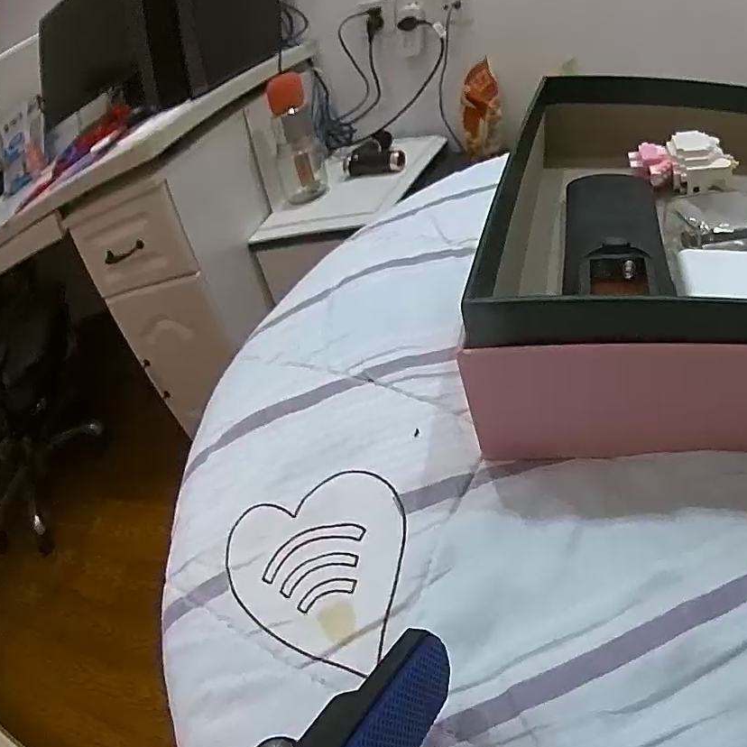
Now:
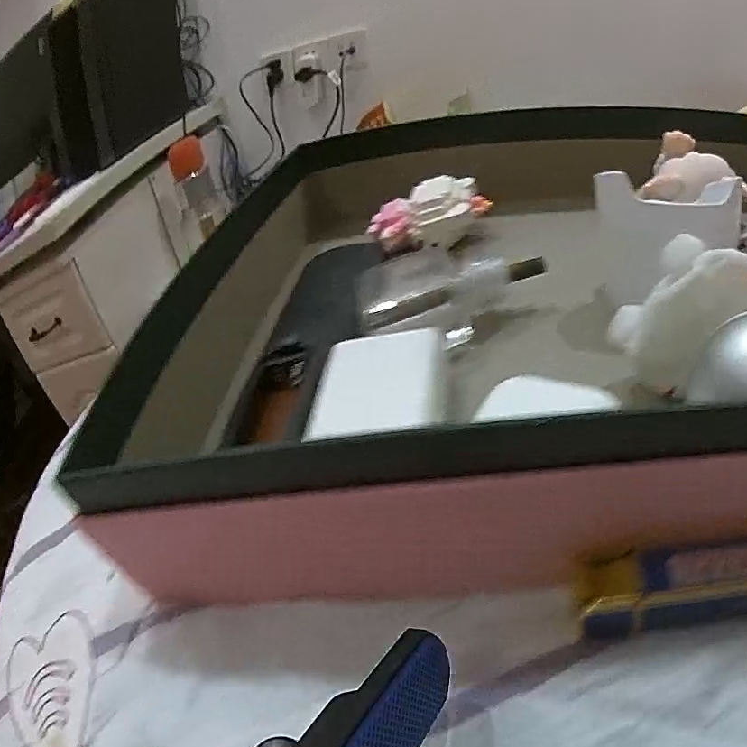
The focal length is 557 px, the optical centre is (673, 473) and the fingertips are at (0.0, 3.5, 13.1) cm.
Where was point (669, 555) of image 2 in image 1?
out of view
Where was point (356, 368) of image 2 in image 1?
[717, 271]
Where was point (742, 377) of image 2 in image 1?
out of view
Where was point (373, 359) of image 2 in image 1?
[722, 265]
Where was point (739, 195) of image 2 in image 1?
out of view
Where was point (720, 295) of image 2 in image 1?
out of view
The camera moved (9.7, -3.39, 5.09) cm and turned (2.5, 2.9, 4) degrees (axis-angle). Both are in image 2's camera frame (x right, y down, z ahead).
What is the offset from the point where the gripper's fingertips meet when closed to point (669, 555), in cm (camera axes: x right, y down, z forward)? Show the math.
Same point in image 1: out of view, so can't triangulate
Depth by eye ≈ 13.1 cm
Right of the camera = (x - centre x) × depth / focal length = (669 - 673) × 13.1 / 557 = -0.1 cm
Down from the camera = (y - centre y) × depth / focal length = (555 - 473) × 13.1 / 557 = 1.9 cm
From the fingertips = (right, down, depth) - fingertips = (-0.1, 1.9, 13.1) - (0.0, 3.5, 13.1) = (-0.1, -1.6, 0.0) cm
Would the fingertips close on that exact spot? maybe
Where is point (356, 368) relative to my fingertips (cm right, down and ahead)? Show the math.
Same point in image 1: (717, 271)
Lens distortion: too large to triangulate
Depth by eye ≈ 14.8 cm
Right of the camera ≈ -9.6 cm
Down from the camera ≈ -3.2 cm
From the fingertips = (right, down, depth) - fingertips = (-9.6, -3.2, 14.8) - (0.0, 3.5, 13.1) = (-9.6, -6.7, 1.7) cm
Would the fingertips close on that exact spot? no
